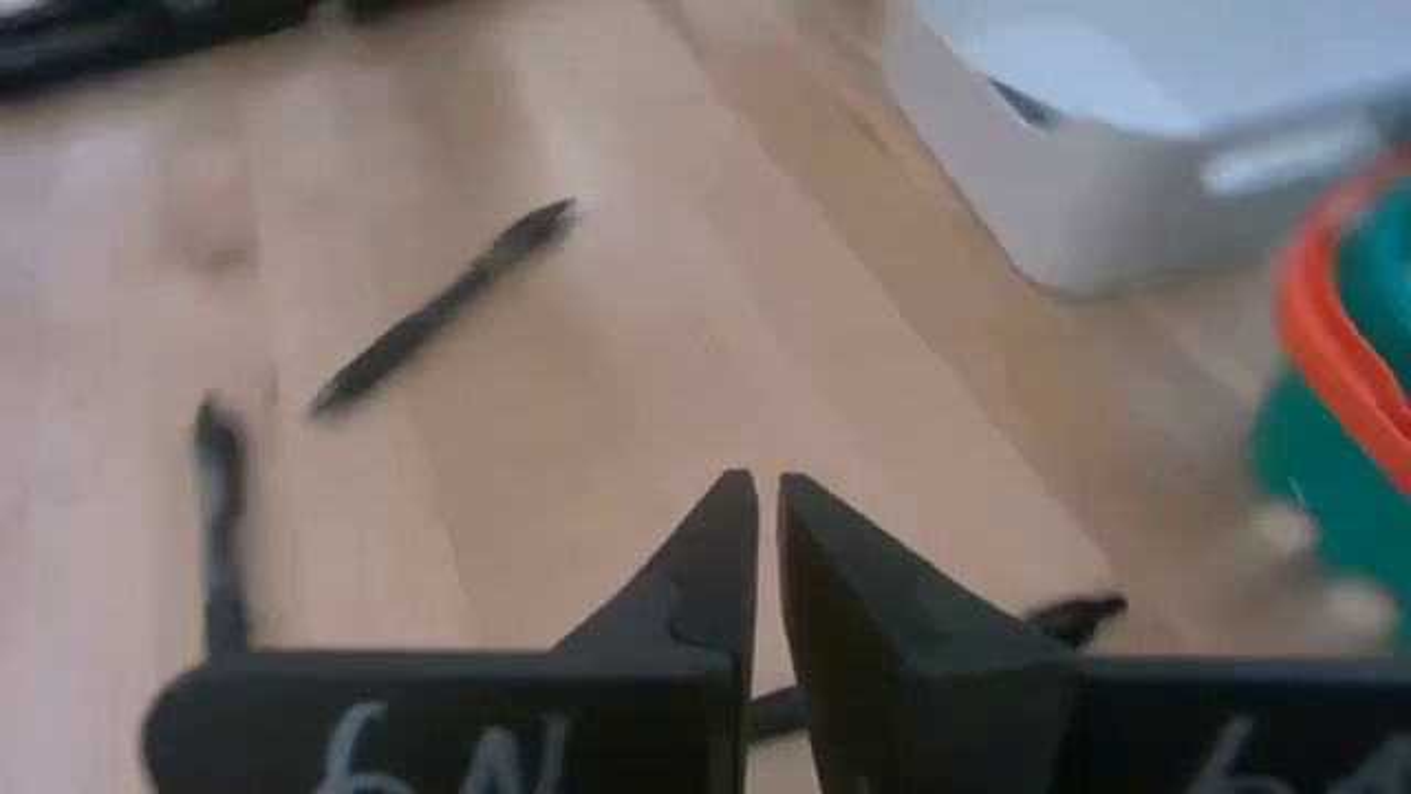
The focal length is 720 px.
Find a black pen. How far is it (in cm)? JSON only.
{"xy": [536, 228], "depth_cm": 31.2}
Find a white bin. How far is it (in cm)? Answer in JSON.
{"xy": [1134, 102], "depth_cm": 33.4}
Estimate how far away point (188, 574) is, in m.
0.23
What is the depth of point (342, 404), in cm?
26.9
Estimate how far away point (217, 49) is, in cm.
42.0
